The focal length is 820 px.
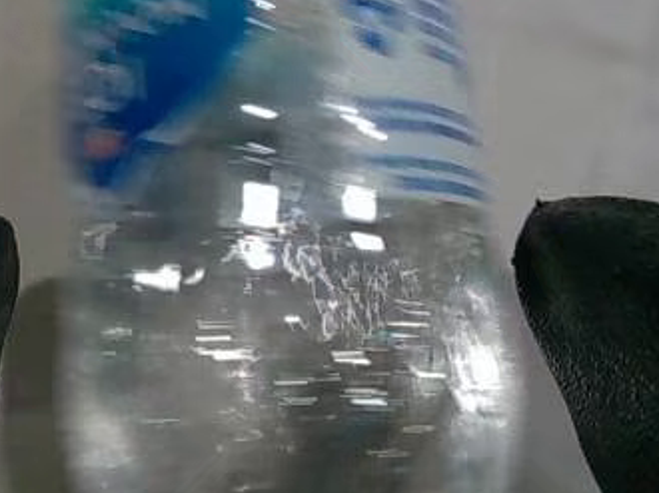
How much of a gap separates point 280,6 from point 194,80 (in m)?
0.014

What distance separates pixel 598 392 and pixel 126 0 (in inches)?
2.68

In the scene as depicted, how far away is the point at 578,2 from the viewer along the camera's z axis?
14.4 cm

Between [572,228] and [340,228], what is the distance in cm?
2.6

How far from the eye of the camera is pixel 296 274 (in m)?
0.096

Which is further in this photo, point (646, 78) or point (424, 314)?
point (646, 78)

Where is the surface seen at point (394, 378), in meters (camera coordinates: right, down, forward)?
(0.007, 0.015, 0.097)

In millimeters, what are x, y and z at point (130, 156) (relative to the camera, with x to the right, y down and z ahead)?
(-22, -10, 90)

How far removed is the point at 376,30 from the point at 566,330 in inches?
1.63

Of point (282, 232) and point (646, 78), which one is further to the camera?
point (646, 78)

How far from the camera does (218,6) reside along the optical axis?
0.306 ft

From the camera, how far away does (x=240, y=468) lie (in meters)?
0.095

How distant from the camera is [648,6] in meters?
0.147

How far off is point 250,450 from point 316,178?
0.106 feet

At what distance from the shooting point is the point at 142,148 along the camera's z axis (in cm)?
9.1

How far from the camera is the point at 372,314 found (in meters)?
0.098

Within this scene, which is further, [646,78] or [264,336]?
[646,78]

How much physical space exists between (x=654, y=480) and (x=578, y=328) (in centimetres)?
1.8

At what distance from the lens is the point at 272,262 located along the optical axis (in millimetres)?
95

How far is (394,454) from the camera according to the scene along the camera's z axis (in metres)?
0.099

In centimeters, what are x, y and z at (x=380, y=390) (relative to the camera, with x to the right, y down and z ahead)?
(0.6, 1.6, 9.7)
